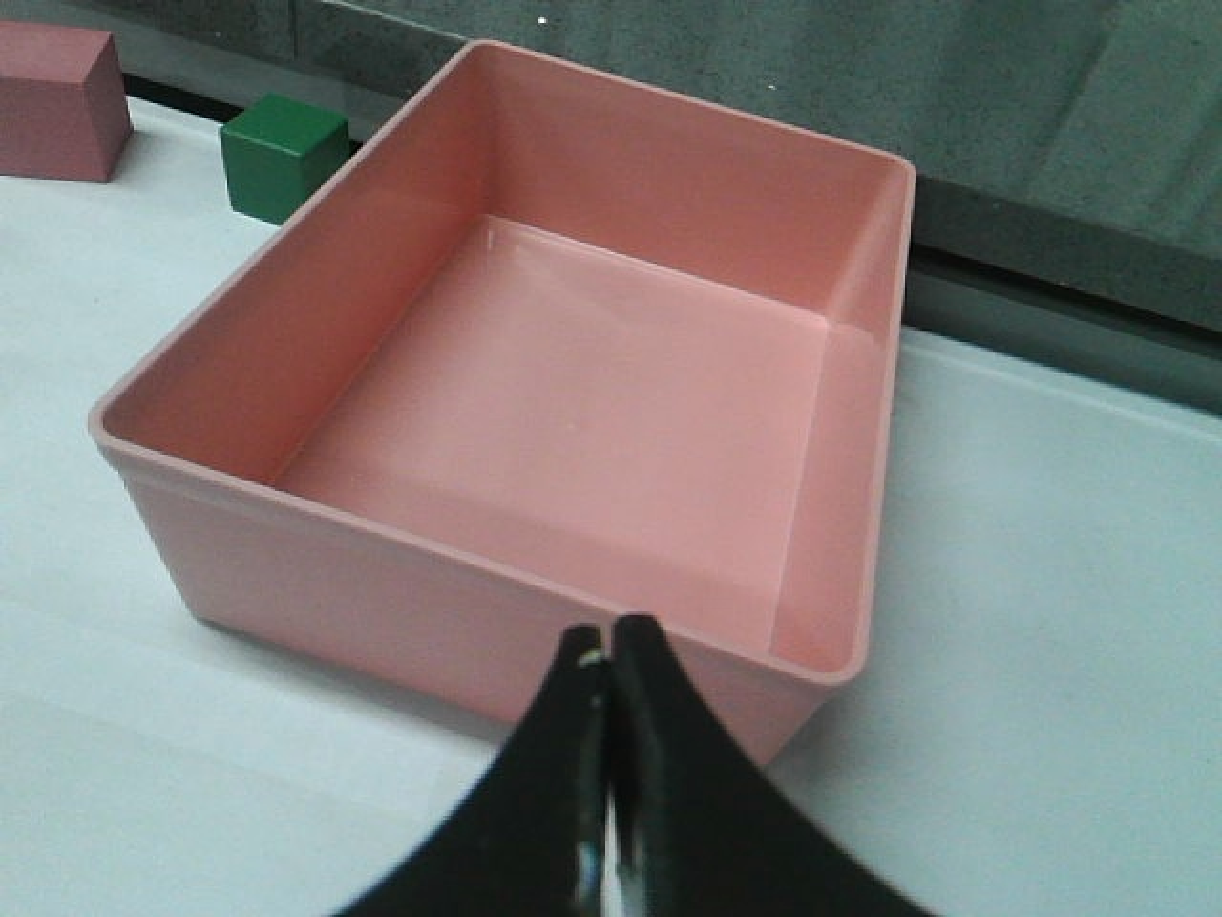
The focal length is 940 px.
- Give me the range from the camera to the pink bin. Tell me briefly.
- Close to 18.6 inches.
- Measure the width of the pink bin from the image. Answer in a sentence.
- That'd be about 9.4 inches.
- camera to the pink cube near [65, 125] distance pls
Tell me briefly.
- Roughly 19.6 inches.
